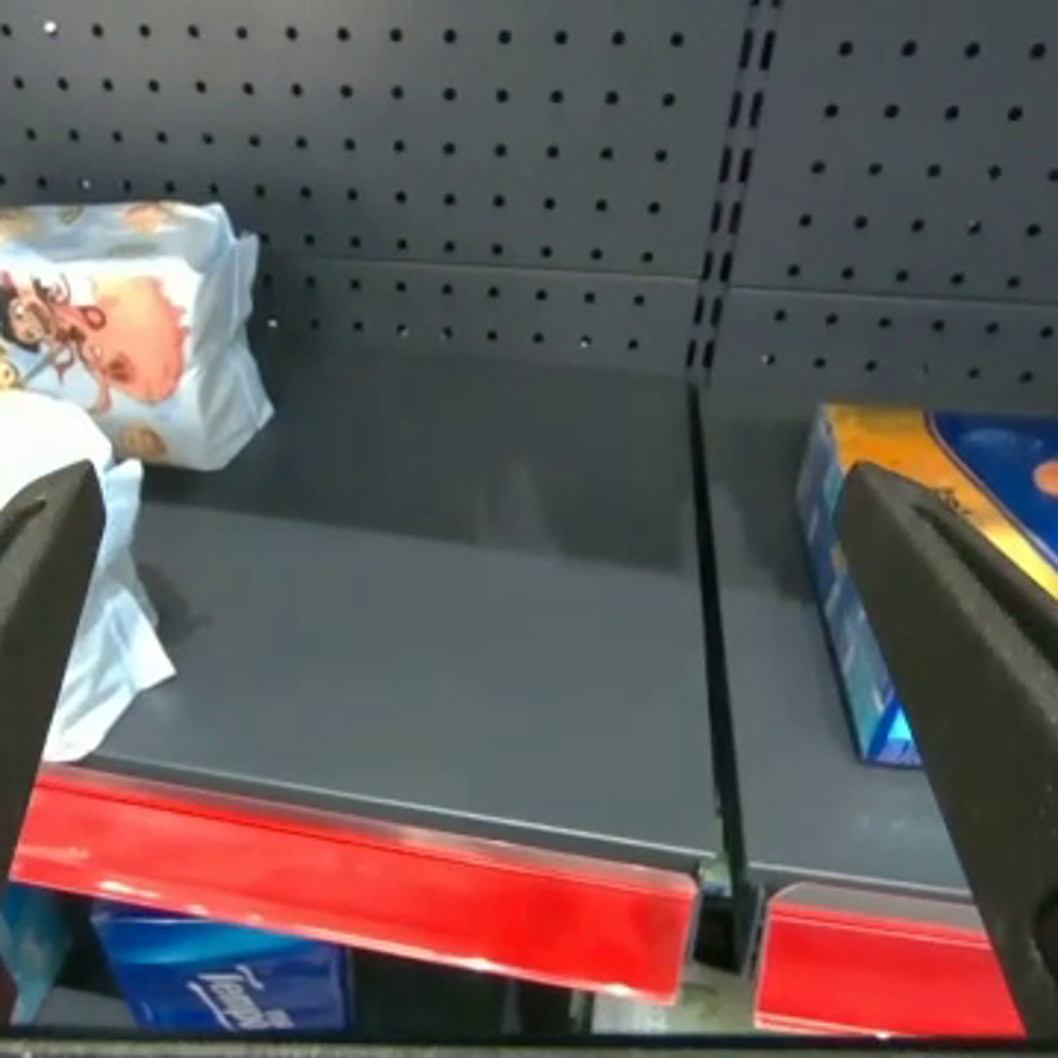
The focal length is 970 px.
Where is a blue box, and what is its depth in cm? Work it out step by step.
Position in the image: (213, 980)
Opposite edges: (111, 962), (349, 1002)
Apparent span = √((349 - 111)² + (1002 - 962)²) = 241 px
True span ≈ 15.1 cm
Distance from the camera = focal length · true span / apparent span = 970 · 15.1 / 241 = 60.8 cm
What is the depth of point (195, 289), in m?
0.392
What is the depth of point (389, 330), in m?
0.538
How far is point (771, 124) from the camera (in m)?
0.438
